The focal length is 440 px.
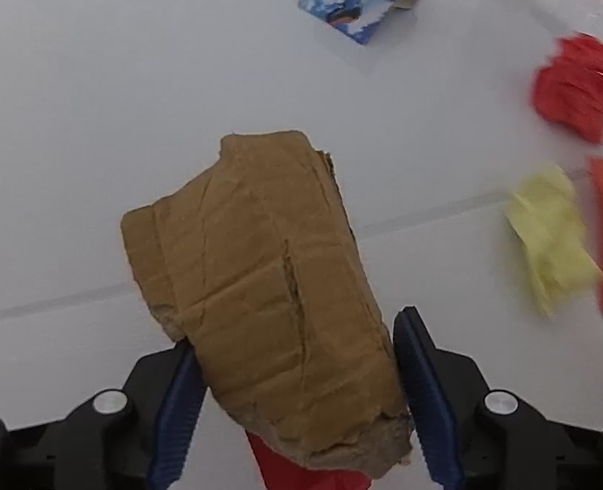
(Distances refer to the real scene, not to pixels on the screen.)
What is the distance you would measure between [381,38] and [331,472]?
215mm

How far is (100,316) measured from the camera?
16.8 cm

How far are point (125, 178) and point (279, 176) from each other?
116mm

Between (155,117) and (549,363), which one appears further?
(155,117)

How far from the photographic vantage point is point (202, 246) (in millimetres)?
98

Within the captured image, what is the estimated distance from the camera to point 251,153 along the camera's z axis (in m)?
0.102

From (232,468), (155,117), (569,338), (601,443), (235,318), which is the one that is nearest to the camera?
(601,443)

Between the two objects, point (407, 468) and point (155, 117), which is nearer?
point (407, 468)

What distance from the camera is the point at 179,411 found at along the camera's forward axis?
84 millimetres

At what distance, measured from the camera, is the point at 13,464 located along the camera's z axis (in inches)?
2.46

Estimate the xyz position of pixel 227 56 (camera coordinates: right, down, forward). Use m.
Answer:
(-0.039, -0.098, 0.215)

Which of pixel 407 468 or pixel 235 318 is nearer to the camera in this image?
pixel 235 318

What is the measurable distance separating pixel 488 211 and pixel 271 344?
144 mm

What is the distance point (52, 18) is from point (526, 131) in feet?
0.959

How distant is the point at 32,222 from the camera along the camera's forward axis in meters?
0.179

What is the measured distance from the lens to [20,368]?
0.158 m

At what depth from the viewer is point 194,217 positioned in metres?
0.101

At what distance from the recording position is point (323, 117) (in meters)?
0.206

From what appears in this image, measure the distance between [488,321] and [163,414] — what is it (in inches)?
5.73

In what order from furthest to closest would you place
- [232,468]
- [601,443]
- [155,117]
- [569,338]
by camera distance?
1. [155,117]
2. [569,338]
3. [232,468]
4. [601,443]

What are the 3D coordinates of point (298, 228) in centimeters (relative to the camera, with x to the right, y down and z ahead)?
(-0.1, -0.4, 9.7)

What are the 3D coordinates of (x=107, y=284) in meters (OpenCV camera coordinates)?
(-0.081, 0.018, 0.173)

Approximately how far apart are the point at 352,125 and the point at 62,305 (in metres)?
0.155
